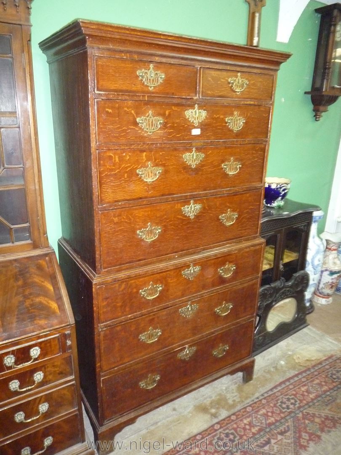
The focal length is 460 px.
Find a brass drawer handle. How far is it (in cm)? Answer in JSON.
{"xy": [12, 358], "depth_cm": 144.7}
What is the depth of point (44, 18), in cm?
169.5
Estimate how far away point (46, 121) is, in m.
1.79
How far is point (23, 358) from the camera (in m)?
1.47
